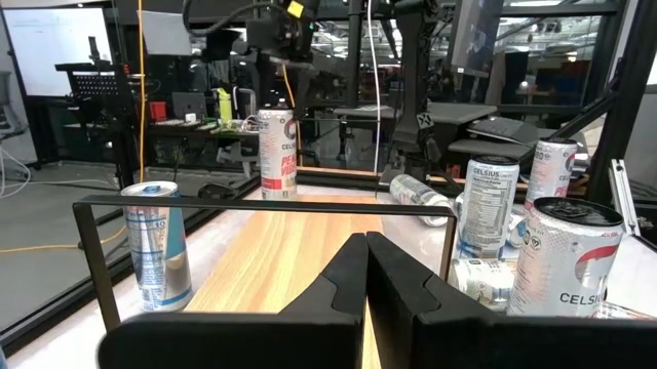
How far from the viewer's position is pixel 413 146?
2.293 ft

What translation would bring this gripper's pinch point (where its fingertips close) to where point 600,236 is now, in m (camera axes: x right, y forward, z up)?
(0.166, 0.106, -0.013)

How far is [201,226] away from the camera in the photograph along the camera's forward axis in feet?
1.85

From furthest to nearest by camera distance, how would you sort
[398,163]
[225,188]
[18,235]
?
[18,235], [398,163], [225,188]

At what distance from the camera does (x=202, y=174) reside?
3.61m

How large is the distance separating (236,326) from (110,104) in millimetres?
2722

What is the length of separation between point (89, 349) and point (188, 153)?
3573 mm

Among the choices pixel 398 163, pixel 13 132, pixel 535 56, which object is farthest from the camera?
pixel 13 132

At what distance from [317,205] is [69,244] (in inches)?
114.66

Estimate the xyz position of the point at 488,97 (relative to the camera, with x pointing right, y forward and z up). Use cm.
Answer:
(150.1, 316.8, 86.3)

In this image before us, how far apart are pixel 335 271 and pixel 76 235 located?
3.14 metres

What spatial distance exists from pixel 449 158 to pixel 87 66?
94.24 inches

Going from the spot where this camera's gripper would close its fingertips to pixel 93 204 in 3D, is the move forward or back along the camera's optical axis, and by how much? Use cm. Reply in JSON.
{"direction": "forward", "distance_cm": 6.7}

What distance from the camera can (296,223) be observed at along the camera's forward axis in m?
0.47

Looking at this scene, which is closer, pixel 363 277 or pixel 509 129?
pixel 363 277

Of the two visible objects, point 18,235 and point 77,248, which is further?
point 18,235

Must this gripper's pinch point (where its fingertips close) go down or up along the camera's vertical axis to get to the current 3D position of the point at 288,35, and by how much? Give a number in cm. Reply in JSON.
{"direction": "up", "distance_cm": 22.1}

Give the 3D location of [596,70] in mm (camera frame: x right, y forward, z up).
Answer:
(2223, 2752, 986)

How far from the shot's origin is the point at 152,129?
7.446 feet

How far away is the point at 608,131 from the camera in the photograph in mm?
634

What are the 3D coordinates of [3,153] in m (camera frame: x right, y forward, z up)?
(-3.526, 3.540, 0.372)

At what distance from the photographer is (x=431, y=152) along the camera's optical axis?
70.9cm

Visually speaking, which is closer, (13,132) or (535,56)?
(535,56)

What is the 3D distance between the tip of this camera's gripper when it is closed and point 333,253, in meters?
0.29

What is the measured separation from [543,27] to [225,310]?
11.678 ft

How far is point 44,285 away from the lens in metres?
1.87

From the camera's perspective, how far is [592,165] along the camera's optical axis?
0.67m
